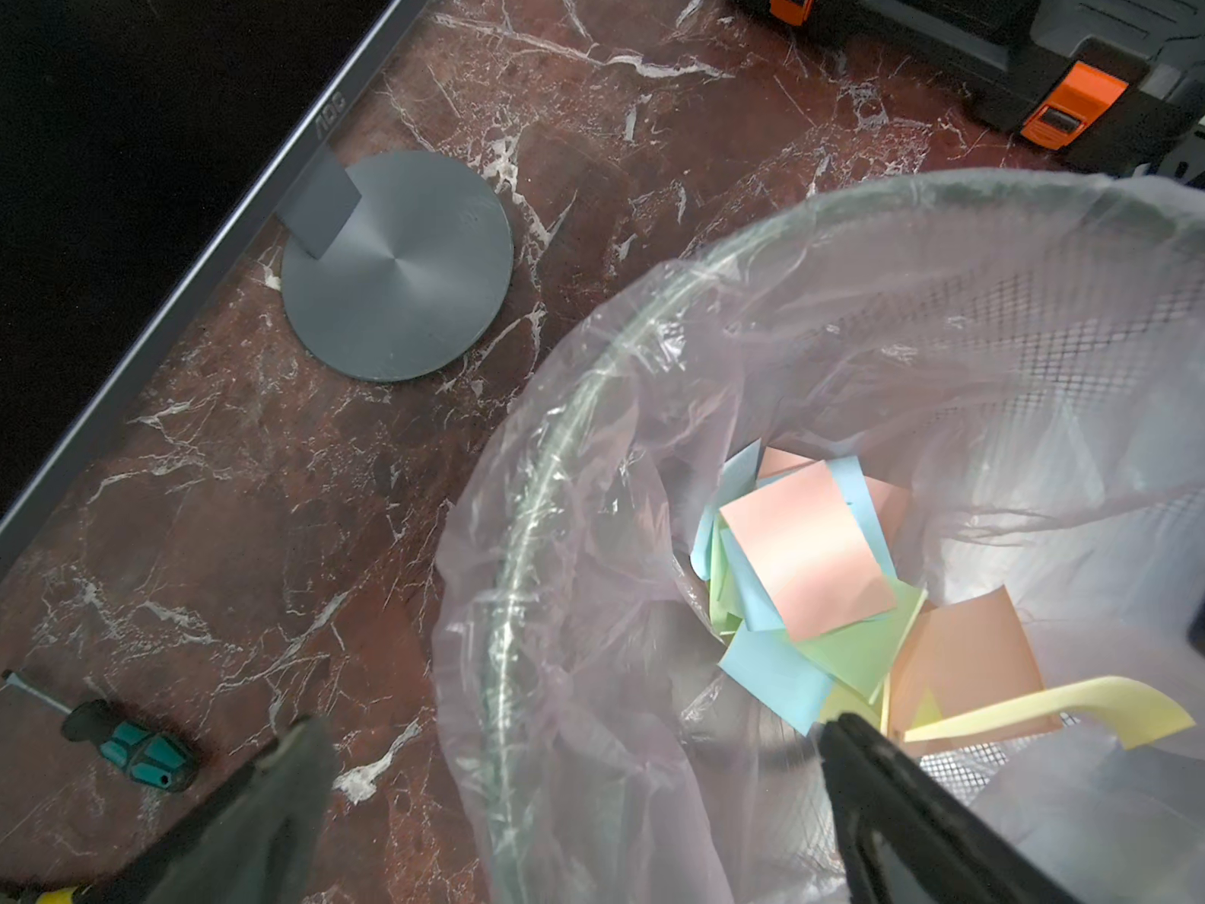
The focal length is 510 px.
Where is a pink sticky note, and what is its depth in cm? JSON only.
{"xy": [806, 555], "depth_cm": 26.1}
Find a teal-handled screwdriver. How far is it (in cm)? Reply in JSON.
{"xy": [129, 749], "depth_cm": 34.9}
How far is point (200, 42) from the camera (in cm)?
19.7
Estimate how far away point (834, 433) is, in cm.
24.7
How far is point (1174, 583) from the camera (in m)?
0.159
